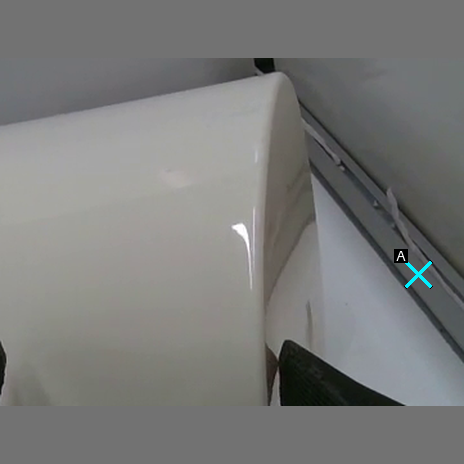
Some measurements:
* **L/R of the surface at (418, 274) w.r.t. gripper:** Right
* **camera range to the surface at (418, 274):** 44.0 cm
